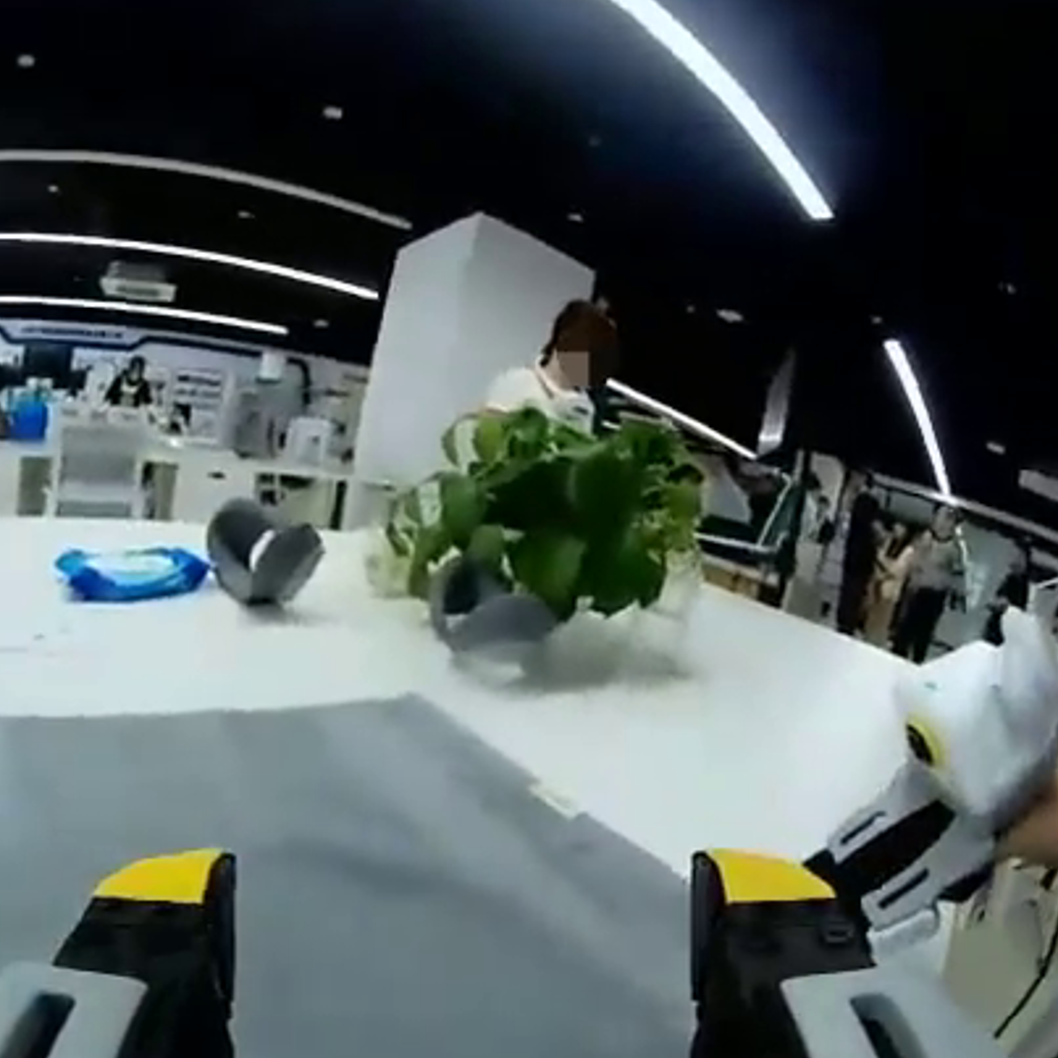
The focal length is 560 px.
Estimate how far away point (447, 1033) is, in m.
0.16
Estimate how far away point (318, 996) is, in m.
0.17
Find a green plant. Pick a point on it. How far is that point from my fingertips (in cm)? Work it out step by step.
Where the fingertips would meet: at (475, 820), depth ~ 12.4 cm
Green plant: at (584, 518), depth ~ 57.7 cm
Ahead = object depth - fingertip depth = 57.7 - 12.4 = 45.3 cm
Right of the fingertips ~ 10.5 cm
Down from the fingertips ~ -14.2 cm
Total distance = sqrt(ahead**2 + right**2 + down**2) = sqrt(45.3**2 + 10.5**2 + (-14.2)**2) = 48.6 cm
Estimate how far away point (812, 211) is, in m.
1.80
